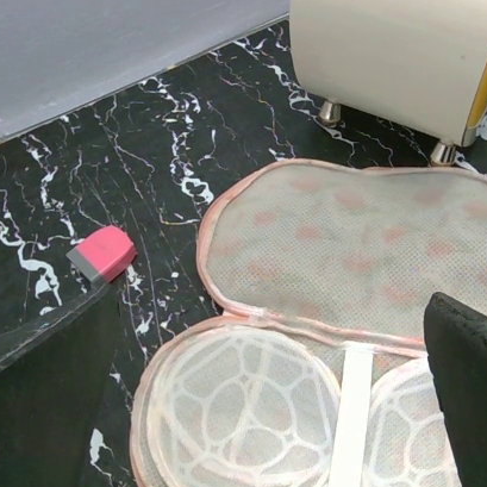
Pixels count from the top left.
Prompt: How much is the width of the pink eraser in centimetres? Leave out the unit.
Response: 5.0

